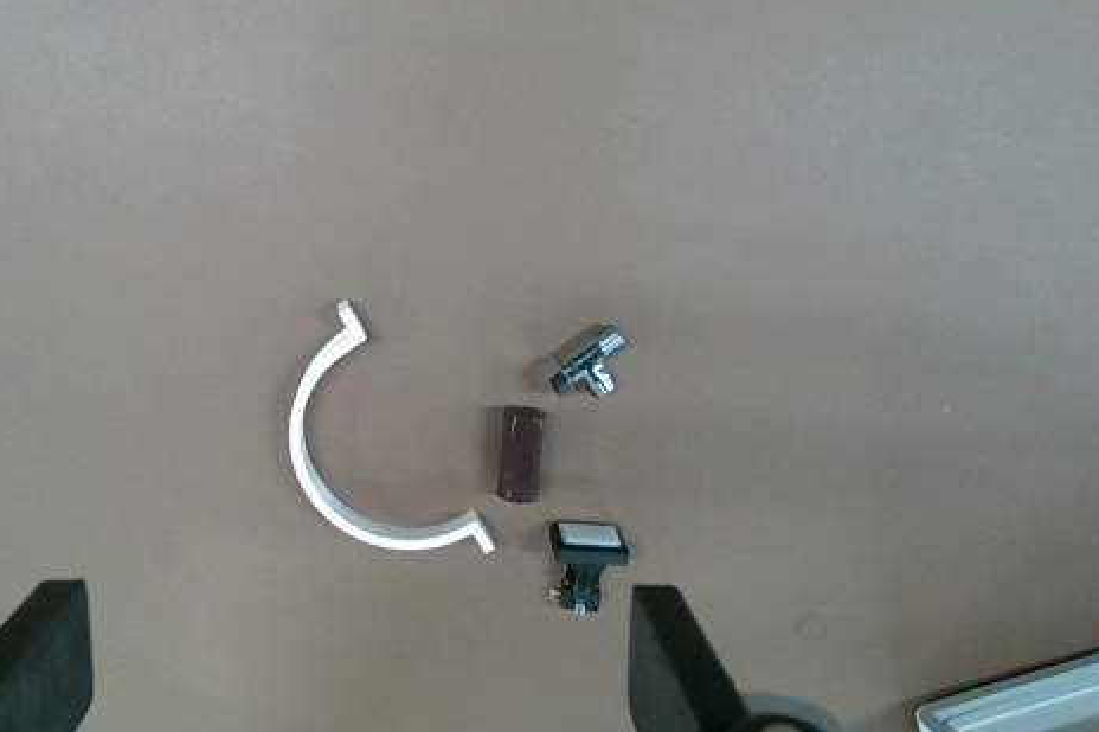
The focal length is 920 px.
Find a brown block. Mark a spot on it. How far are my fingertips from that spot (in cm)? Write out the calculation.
Where the fingertips would meet: pixel (359, 636), depth: about 16.4 cm
Brown block: pixel (524, 448), depth: about 62.3 cm
Forward = object depth - fingertip depth = 62.3 - 16.4 = 45.9 cm
Right of the fingertips: about 8.3 cm
Down from the fingertips: about 4.6 cm
Distance = sqrt(forward^2 + right^2 + down^2) = sqrt(45.9^2 + 8.3^2 + 4.6^2) = 46.9 cm
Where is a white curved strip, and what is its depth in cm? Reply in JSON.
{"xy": [328, 505], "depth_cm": 62.7}
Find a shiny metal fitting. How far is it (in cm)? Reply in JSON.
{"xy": [595, 361], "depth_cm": 62.2}
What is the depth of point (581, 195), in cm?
62.2
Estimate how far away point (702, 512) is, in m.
0.660
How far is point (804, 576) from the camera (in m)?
0.671
